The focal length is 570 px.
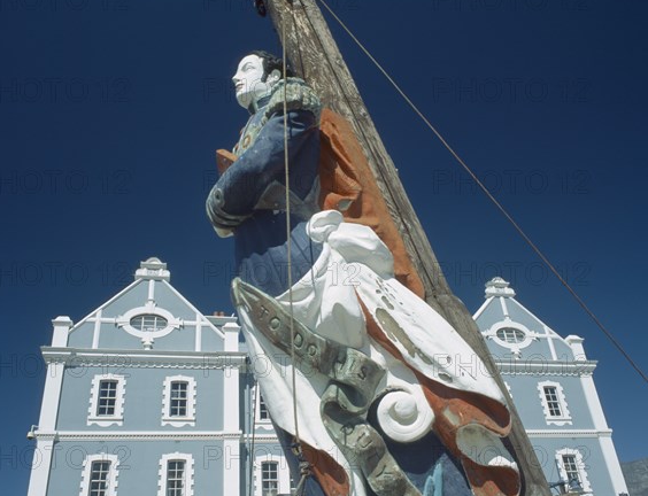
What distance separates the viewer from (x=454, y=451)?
2489 millimetres

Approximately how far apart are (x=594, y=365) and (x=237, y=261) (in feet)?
71.5

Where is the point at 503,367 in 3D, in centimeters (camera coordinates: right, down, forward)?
(642, 429, 2053)

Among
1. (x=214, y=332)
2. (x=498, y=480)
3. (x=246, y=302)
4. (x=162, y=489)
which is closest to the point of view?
(x=498, y=480)

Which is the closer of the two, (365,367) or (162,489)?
(365,367)

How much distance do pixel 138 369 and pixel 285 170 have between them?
16.8 metres

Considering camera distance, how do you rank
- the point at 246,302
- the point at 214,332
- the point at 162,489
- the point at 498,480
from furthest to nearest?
1. the point at 214,332
2. the point at 162,489
3. the point at 246,302
4. the point at 498,480

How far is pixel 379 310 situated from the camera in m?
2.73

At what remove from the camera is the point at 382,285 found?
2.81 meters

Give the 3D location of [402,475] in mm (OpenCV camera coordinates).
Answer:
(334, 968, 2435)

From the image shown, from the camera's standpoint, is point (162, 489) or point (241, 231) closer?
point (241, 231)

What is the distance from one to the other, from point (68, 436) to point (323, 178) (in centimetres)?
1655

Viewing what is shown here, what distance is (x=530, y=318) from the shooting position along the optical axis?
22539mm

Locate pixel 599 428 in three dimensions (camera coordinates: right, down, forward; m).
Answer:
(9.83, 6.47, 20.60)

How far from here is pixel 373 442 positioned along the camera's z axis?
2486 mm

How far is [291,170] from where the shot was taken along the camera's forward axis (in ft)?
10.4

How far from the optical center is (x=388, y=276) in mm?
2900

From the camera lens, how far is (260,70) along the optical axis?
3.83m

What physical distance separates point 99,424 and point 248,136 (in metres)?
16.3

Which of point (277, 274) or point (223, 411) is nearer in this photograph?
point (277, 274)

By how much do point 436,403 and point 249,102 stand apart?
90.6 inches

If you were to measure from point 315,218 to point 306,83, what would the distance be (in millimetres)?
1001

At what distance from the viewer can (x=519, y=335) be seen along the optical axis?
72.4 feet
